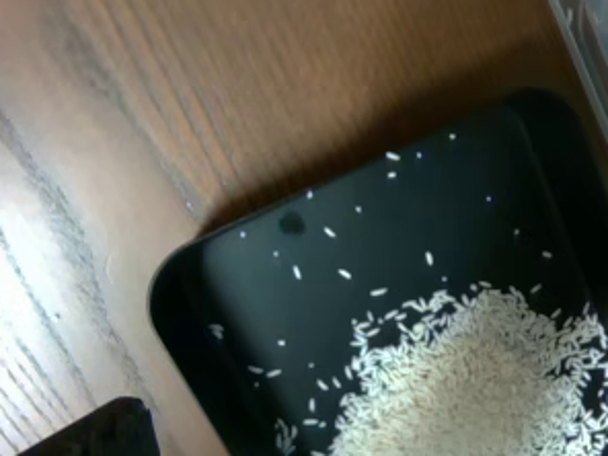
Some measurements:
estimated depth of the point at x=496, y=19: 30 cm
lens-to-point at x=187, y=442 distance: 32 cm
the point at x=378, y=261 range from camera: 31 cm
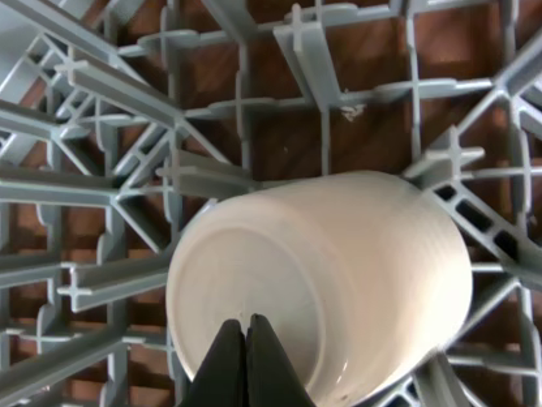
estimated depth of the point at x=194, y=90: 21 cm
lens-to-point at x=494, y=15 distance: 19 cm
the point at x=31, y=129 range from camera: 21 cm
